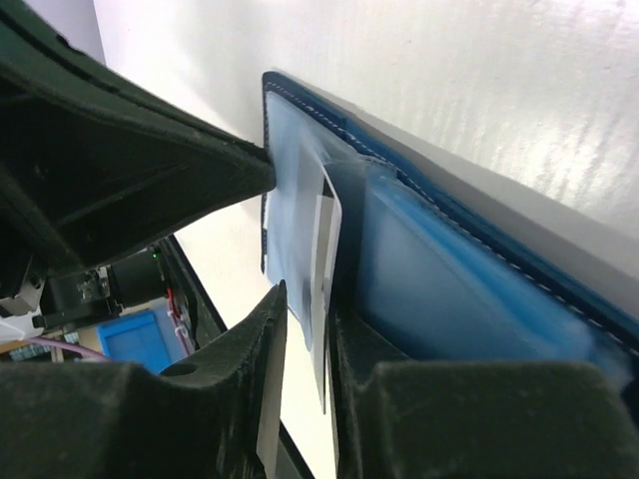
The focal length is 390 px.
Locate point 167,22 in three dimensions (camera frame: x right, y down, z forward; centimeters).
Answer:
(-10.2, -14.4, 25.5)

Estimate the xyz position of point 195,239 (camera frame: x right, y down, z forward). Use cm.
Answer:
(-11.2, -0.2, 34.6)

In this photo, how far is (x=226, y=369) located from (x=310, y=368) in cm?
13.2

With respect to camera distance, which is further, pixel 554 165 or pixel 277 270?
pixel 277 270

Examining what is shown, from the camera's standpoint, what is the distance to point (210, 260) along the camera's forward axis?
31.9cm

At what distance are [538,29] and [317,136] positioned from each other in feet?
0.223

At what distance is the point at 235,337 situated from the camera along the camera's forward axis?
9.4 centimetres

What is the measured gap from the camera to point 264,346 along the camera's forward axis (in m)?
0.101

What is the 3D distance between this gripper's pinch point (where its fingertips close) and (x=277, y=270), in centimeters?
4.0

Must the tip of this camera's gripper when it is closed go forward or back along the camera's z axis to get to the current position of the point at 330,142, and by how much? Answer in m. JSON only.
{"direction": "back", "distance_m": 0.030}

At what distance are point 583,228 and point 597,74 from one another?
2.6 cm

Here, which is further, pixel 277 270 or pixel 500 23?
pixel 277 270

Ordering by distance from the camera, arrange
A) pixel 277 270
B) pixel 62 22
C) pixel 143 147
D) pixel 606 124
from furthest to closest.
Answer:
1. pixel 62 22
2. pixel 277 270
3. pixel 143 147
4. pixel 606 124

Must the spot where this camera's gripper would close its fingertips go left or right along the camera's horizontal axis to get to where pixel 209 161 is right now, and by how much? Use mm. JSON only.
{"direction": "left", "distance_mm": 36}

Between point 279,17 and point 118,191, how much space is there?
84 millimetres

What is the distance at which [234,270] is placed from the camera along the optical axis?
10.53 inches

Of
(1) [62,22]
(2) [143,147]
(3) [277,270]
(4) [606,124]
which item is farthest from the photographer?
(1) [62,22]

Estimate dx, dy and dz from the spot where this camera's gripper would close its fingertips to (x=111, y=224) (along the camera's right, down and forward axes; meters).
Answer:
(-0.075, -0.026, 0.000)

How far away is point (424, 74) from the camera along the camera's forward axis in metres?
0.093

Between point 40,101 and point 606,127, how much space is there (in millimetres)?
139

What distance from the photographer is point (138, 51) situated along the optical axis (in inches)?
13.85

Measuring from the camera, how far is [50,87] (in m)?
0.107

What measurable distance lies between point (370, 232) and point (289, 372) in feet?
0.468

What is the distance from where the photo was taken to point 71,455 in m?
0.031

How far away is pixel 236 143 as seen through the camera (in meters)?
0.154

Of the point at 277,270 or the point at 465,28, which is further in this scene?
the point at 277,270

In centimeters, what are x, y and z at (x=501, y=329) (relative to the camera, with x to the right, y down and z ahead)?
(3.6, 1.8, 7.8)
